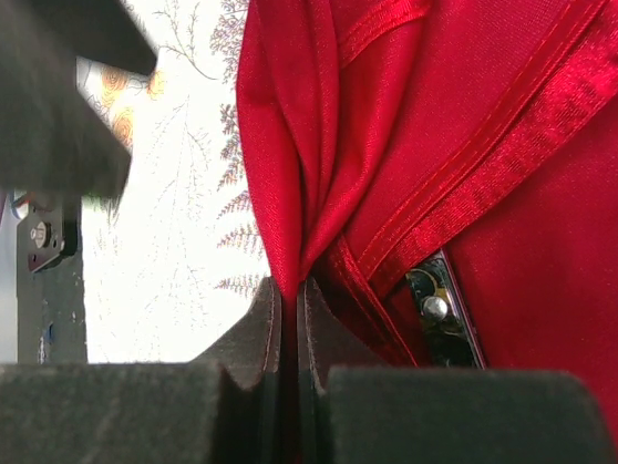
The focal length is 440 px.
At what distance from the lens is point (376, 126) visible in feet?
0.416

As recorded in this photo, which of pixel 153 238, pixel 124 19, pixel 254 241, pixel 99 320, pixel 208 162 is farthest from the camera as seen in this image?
pixel 99 320

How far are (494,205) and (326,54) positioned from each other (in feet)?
0.218

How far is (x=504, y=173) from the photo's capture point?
0.355 ft

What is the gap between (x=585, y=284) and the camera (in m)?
0.100

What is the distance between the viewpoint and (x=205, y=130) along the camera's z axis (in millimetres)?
204

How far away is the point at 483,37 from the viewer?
11.5cm

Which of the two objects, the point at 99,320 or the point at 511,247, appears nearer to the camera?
the point at 511,247

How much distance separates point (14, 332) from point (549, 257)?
0.398 meters

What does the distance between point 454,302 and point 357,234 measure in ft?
0.115

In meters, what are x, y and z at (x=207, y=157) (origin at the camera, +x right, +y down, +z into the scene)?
(-0.047, -0.034, 0.201)

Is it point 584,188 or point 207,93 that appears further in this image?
point 207,93

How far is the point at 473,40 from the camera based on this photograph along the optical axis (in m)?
0.116

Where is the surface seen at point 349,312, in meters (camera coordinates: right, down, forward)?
(0.012, 0.024, 0.131)

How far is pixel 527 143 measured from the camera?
105 mm

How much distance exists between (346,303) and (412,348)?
23mm

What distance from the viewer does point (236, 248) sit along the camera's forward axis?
18.3 centimetres

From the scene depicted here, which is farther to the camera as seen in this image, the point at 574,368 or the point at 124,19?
the point at 124,19

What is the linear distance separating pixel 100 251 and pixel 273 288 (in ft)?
0.586

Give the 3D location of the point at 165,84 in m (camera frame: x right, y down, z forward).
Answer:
(-0.077, -0.079, 0.231)

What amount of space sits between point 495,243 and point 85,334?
0.836 feet

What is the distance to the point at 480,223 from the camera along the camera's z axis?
11.3 centimetres

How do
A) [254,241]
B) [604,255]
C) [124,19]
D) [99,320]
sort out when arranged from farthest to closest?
[99,320] > [254,241] > [124,19] > [604,255]
